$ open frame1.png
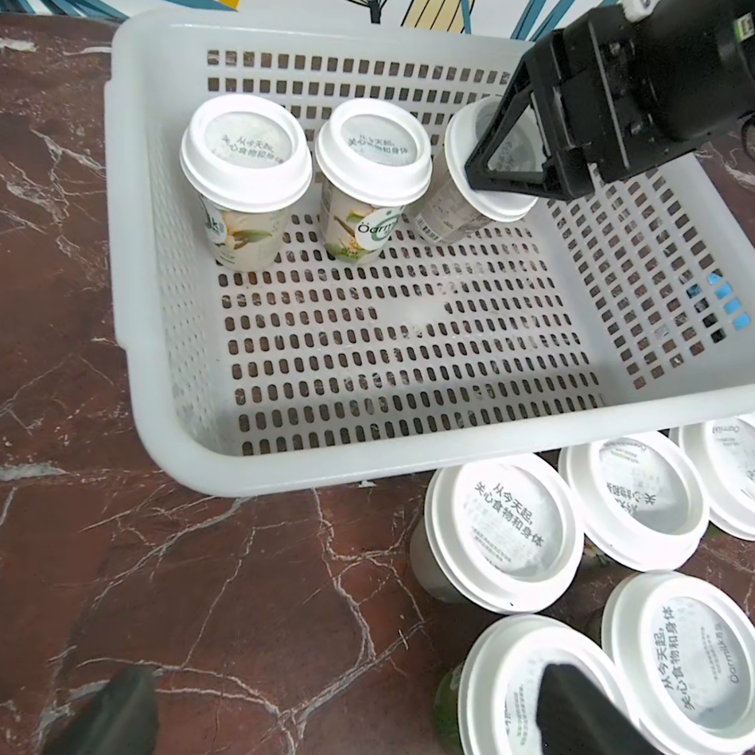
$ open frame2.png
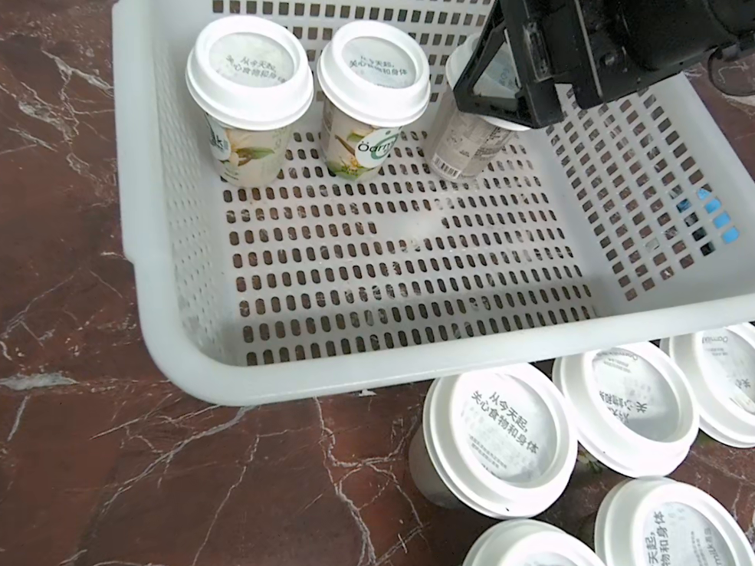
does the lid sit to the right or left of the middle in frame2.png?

Left

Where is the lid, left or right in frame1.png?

Left

